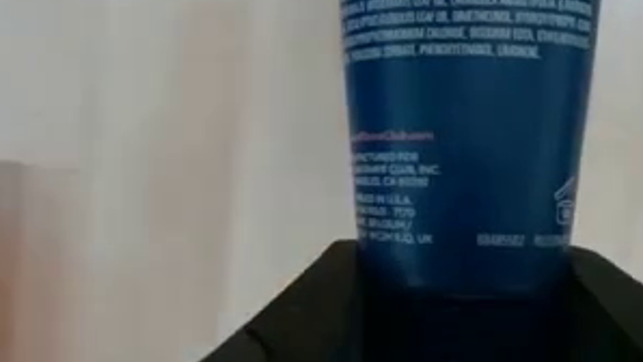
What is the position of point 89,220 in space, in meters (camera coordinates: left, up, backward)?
(0.067, -0.012, -0.215)

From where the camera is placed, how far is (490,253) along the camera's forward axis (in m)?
0.086

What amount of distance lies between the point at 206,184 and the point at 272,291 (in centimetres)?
3.7

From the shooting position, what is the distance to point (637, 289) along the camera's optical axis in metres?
0.084

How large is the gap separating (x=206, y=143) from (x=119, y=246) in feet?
0.140

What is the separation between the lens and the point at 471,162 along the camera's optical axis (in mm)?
85

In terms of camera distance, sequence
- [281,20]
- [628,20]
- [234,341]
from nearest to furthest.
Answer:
[234,341] < [628,20] < [281,20]

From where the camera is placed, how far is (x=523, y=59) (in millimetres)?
82

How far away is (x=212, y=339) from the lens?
0.215 m

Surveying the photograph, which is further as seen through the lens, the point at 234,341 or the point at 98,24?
the point at 98,24

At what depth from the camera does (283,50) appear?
0.620ft

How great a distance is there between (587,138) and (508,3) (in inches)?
4.19

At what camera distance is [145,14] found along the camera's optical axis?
19.6cm

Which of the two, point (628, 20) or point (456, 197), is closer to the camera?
point (456, 197)

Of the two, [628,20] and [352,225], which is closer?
[628,20]

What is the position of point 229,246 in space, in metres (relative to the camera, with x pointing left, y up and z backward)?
(0.026, -0.019, -0.206)

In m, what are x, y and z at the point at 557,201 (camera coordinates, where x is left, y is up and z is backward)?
(-0.030, -0.003, -0.086)

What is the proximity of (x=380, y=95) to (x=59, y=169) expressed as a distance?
0.495 ft

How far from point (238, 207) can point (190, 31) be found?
0.051 m

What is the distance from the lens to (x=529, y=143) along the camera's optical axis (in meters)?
0.084

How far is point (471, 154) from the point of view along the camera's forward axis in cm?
8.5

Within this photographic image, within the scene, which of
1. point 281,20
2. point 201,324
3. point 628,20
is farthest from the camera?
point 201,324
